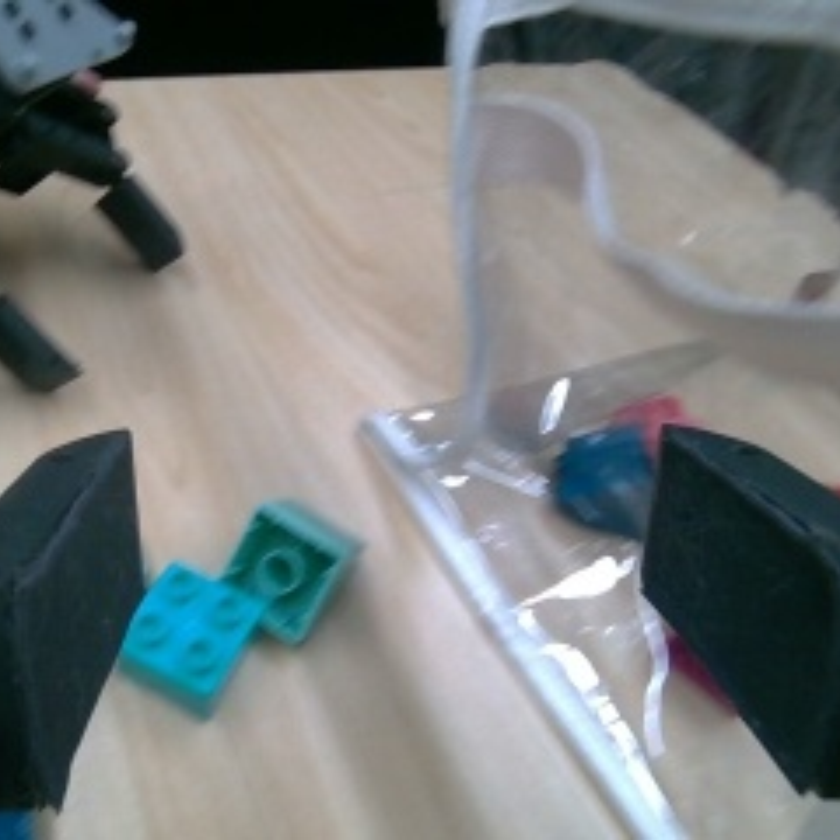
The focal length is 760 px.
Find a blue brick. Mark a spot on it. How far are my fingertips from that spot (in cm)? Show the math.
Where the fingertips would meet: pixel (391, 465), depth: about 11.2 cm
Blue brick: pixel (194, 621), depth: about 21.7 cm
Forward = object depth - fingertip depth = 21.7 - 11.2 = 10.5 cm
Right of the fingertips: about -4.8 cm
Down from the fingertips: about 5.1 cm
Straight-line distance = sqrt(forward^2 + right^2 + down^2) = sqrt(10.5^2 + (-4.8)^2 + 5.1^2) = 12.6 cm
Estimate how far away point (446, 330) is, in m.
0.35
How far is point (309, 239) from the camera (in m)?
0.39
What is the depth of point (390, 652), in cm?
24.0
